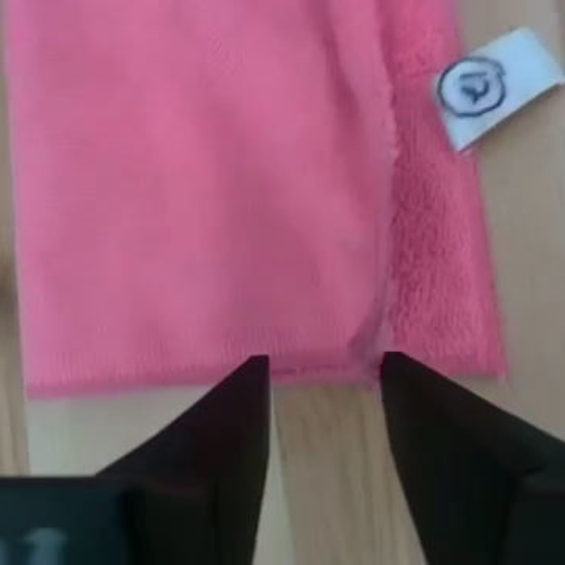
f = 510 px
depth from camera for the white label at <510, 71>
The depth of the white label at <510, 71> is 13.3 centimeters.

What does the white label at <510, 71> measure across?
The white label at <510, 71> measures 1.9 centimeters across.

Sanity check: how long is the white label at <510, 71> really?
The longest side of the white label at <510, 71> is approximately 3.1 centimeters.

How far is the towel at <231, 164> from me, looking through this camera?
From the look of it, the towel at <231, 164> is 15.0 centimeters from the camera.

If you stretched a string from the white label at <510, 71> straight to the towel at <231, 164>, how long would it be?
A straight line from the white label at <510, 71> to the towel at <231, 164> would be 8.0 centimeters long.

